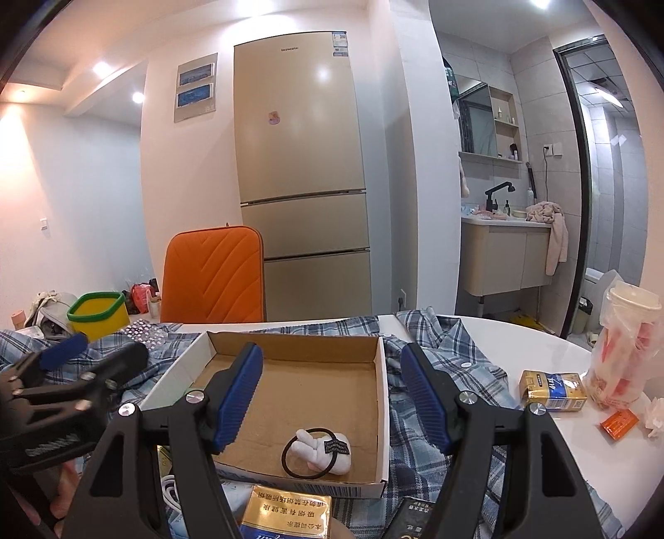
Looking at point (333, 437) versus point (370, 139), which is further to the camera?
point (370, 139)

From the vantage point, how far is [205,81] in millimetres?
1151

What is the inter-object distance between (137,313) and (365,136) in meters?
2.851

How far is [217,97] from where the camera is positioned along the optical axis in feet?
3.951

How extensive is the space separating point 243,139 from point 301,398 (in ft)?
3.278

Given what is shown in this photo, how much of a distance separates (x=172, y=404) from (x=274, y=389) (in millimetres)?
127

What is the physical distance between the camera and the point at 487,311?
1.717 meters

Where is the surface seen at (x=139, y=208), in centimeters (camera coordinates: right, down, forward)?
(-244.8, -90.3, 246.8)

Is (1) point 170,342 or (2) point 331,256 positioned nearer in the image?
(1) point 170,342

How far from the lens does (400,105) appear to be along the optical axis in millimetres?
1026

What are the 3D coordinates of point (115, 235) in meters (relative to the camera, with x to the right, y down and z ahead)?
(-2.532, -0.515, 2.144)

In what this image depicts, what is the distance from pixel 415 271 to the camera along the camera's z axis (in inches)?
47.35

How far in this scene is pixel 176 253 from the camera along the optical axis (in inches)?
22.15

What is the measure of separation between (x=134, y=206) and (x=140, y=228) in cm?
30.4

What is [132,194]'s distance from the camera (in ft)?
7.668

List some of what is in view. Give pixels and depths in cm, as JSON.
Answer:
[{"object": "white round table", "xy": [519, 336], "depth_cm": 32.6}, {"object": "beige fridge", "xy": [299, 166], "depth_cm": 93.6}]

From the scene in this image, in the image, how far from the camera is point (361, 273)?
108.3 cm

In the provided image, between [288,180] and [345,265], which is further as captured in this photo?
[345,265]
